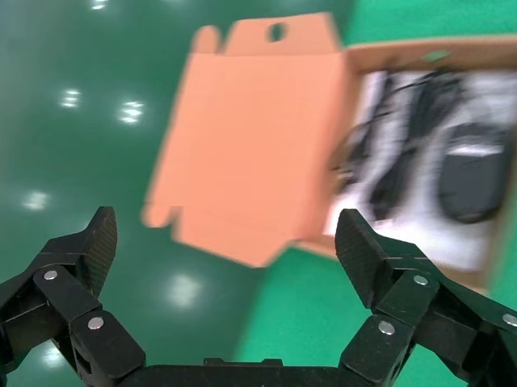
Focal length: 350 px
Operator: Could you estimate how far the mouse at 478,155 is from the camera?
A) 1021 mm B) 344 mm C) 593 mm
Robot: B)
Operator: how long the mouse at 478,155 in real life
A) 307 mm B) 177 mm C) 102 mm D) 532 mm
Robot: C)
